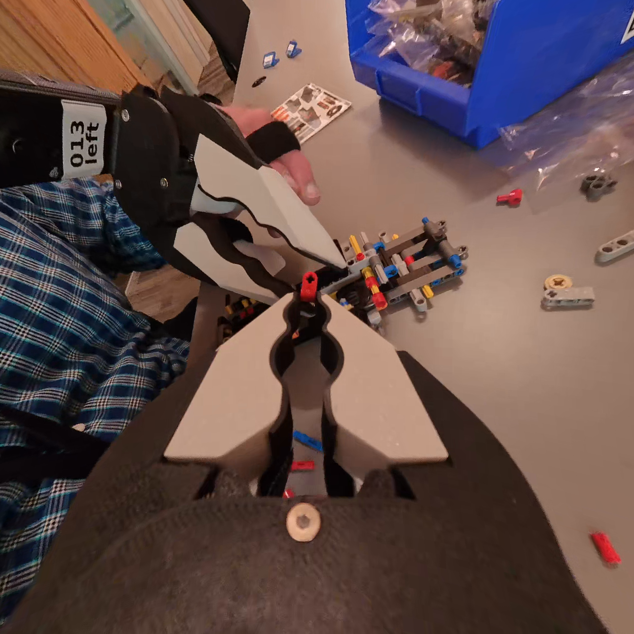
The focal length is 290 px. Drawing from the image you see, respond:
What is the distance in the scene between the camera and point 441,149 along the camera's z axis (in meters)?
0.282

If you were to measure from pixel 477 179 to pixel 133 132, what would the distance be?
254mm

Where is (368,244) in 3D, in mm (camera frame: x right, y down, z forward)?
(38, -53, 218)

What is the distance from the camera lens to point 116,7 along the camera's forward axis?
3.173m

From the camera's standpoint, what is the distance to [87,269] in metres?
0.278

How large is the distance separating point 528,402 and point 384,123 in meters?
0.327

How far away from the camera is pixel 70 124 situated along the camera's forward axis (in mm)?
142

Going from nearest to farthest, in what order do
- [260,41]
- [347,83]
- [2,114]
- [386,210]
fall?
[2,114]
[386,210]
[347,83]
[260,41]

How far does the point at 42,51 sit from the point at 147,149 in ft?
1.505

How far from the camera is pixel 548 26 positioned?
0.654 feet

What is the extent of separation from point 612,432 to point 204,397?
188 millimetres

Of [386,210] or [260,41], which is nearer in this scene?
[386,210]

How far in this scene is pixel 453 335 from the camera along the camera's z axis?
19.5 cm

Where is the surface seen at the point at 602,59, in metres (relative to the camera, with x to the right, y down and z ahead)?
(0.224, -0.201, 0.239)

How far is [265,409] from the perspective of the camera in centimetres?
7.3

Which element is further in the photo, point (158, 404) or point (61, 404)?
point (61, 404)

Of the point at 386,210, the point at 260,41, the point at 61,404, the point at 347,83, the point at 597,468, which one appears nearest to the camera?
the point at 597,468

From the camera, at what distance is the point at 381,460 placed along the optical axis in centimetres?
6.4

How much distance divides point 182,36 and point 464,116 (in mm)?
5397

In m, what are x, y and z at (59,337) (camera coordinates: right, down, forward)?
(-0.205, 0.017, 0.222)

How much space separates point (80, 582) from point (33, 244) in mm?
301

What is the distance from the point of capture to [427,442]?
0.221 feet

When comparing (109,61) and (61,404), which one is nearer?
(61,404)
